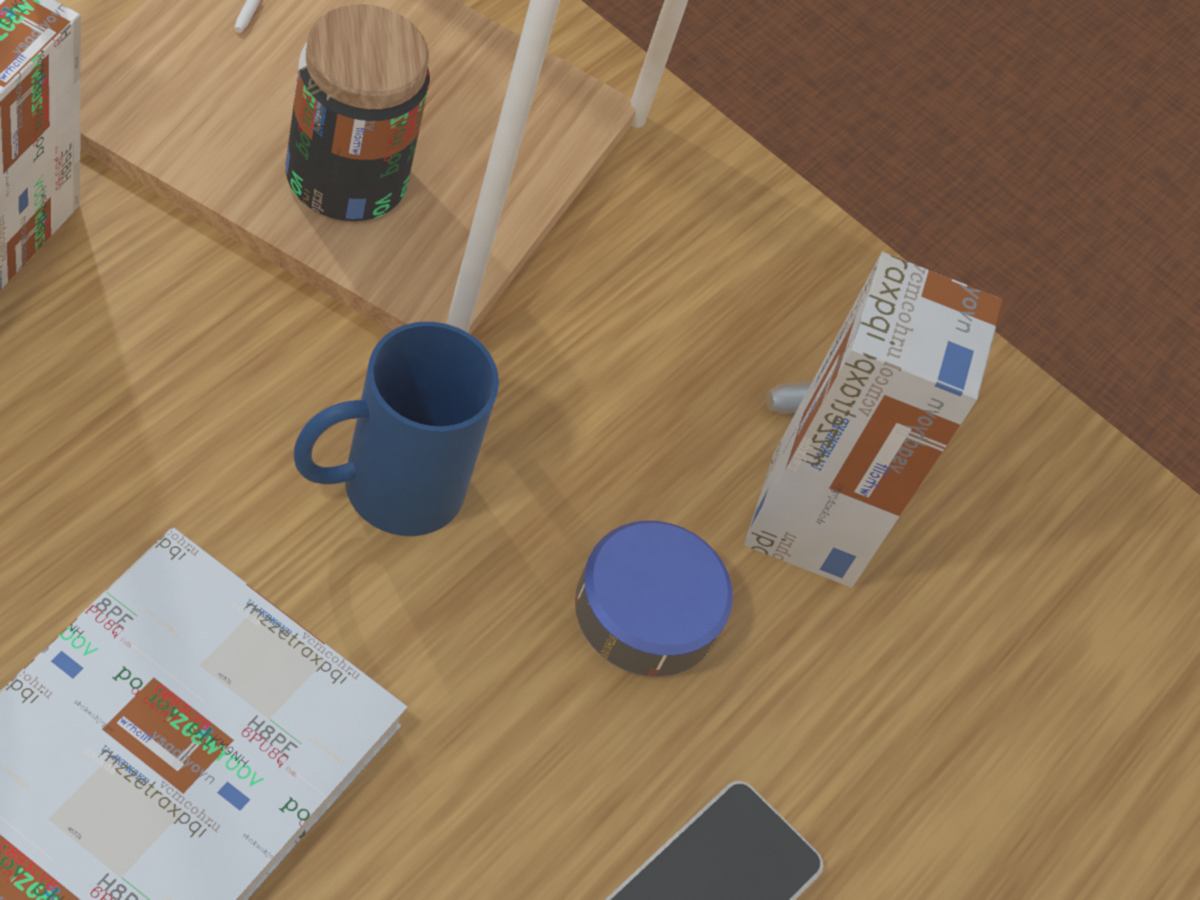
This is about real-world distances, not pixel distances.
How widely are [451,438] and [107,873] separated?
0.28m

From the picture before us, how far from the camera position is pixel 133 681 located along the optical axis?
3.474ft

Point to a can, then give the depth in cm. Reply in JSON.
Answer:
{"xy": [653, 598], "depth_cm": 113.9}

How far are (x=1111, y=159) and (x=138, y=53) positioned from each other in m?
1.37

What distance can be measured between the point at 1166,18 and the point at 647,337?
1.46 metres

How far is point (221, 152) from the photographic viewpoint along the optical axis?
4.145 feet

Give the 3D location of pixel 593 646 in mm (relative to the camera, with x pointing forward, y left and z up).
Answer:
(1149, 4, -110)

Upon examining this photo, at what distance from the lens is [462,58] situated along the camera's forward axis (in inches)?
53.02

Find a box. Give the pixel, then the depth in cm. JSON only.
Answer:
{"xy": [874, 419], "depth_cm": 108.1}

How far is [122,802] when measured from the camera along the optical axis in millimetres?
1024

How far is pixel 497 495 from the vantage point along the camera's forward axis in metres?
1.19

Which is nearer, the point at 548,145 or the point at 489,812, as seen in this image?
the point at 489,812

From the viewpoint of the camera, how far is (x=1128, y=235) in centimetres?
228.9

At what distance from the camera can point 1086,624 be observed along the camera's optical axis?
1234mm

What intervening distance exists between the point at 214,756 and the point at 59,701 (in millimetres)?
83

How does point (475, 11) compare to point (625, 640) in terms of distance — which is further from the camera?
point (475, 11)

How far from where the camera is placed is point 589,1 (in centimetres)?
230.3

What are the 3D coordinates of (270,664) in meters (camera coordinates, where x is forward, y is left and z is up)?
(1.080, 0.173, -0.113)

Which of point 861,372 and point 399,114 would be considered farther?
point 399,114
